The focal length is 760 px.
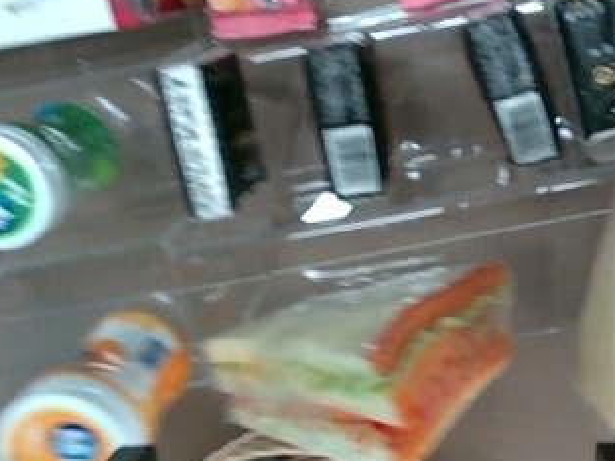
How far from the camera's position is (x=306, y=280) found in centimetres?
53.2

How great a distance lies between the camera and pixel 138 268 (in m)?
0.54

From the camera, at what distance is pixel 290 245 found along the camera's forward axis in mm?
524

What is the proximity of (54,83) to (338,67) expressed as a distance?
216 millimetres

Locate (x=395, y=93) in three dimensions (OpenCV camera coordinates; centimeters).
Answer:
(5.6, -8.8, 48.2)

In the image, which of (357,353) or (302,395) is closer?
(357,353)

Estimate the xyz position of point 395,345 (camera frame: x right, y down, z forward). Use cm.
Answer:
(3.3, 4.2, 28.0)

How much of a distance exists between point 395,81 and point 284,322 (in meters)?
0.21

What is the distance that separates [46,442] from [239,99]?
17.6 cm

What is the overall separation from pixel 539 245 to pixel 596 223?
4.1 centimetres

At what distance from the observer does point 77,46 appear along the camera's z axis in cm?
48.5

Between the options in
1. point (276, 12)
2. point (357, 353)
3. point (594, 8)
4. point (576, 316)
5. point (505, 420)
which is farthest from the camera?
point (505, 420)

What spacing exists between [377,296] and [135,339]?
0.390ft

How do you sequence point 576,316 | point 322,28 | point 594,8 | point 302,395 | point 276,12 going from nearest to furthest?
point 302,395 → point 594,8 → point 276,12 → point 322,28 → point 576,316

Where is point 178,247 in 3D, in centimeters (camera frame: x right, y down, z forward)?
(-8.1, 1.0, 51.3)

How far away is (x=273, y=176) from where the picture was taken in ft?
1.64

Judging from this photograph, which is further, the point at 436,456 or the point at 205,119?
the point at 436,456

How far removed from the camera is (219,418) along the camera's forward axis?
0.58 m

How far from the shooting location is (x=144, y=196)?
1.639 feet

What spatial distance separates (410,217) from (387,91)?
0.09 meters

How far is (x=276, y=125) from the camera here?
488 millimetres

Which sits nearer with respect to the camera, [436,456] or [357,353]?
[357,353]

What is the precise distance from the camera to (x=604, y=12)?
335 mm
